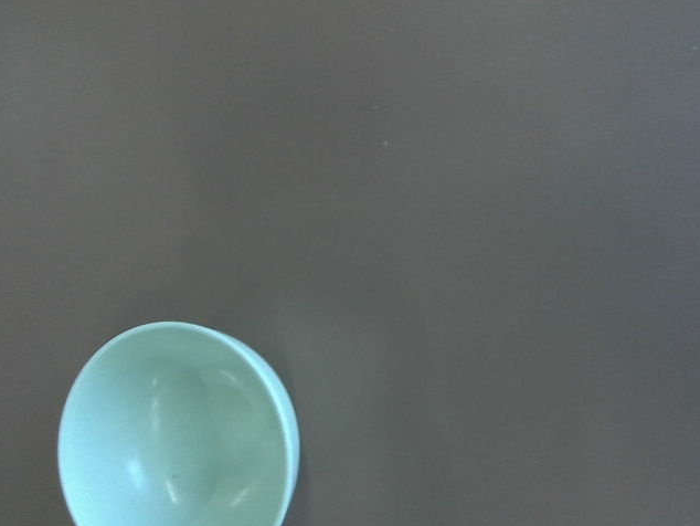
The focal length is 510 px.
The camera sees pixel (630,266) at a depth of 25.6 centimetres.
The camera's distance to pixel (515,410) comes out to 26.8 centimetres.
The distance from the camera to pixel (346,66) is 30.1 centimetres.
The camera sees pixel (624,249) at a depth of 25.7 centimetres.
